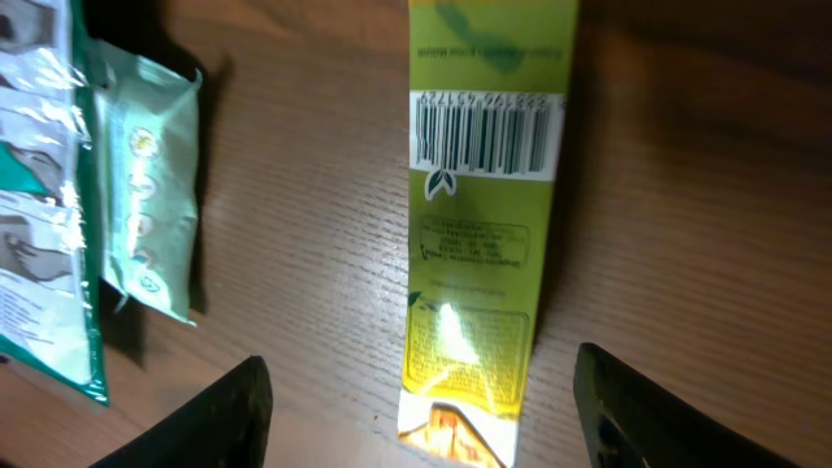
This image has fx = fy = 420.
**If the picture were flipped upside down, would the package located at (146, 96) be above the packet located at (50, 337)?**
no

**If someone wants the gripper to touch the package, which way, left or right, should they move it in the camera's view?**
left

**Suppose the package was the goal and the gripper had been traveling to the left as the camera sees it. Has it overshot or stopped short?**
stopped short

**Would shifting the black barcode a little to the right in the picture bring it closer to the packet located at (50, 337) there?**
no

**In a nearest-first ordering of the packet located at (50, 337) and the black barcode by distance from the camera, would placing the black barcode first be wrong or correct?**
correct

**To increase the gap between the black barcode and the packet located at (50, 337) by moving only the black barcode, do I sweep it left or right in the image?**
right

